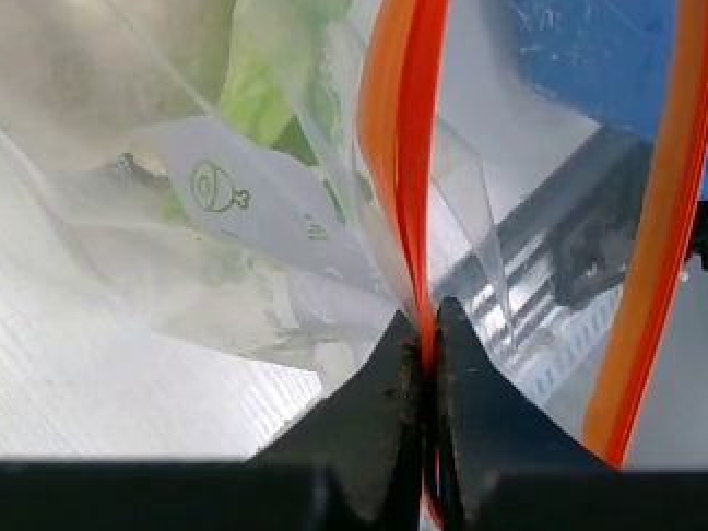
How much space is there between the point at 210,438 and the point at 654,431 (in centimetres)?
47.0

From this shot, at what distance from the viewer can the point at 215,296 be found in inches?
14.58

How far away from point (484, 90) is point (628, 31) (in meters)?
0.093

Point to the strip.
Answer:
[411, 97]

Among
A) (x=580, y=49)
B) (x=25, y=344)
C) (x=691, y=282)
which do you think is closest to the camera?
(x=25, y=344)

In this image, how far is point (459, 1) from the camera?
43.8 cm

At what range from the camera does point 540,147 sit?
20.43 inches

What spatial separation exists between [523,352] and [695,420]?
0.326 meters

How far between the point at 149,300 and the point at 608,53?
25.3cm

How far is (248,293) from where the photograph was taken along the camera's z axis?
1.194 feet

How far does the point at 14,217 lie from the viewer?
32.4 centimetres

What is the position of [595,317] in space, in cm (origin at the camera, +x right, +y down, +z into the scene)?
(17.6, 3.7, 61.3)

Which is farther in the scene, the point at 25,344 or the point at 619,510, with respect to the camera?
the point at 25,344

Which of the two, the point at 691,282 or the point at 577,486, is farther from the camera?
the point at 691,282

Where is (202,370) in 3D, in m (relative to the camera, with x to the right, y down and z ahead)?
(-0.069, 0.046, 0.403)

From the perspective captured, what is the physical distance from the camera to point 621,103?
0.433 meters

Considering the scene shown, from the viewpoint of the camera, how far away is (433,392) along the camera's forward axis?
0.357 ft

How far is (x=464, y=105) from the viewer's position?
46.4cm
